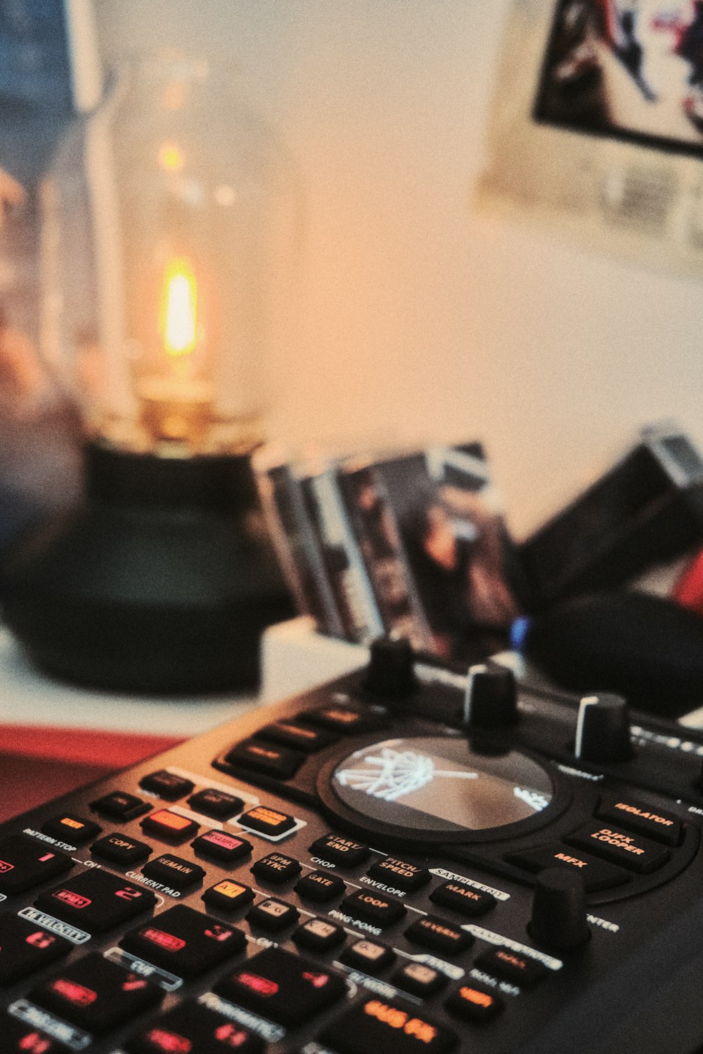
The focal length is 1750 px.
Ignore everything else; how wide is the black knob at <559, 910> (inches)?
I'd estimate 0.4 in.

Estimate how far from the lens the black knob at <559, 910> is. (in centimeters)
I'd estimate 33.4 cm.

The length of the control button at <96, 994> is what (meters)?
I'd put the control button at <96, 994> at 0.024 m.

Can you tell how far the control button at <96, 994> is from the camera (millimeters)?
Maybe 315 mm.

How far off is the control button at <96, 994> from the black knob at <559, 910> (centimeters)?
Roughly 8.9 cm.

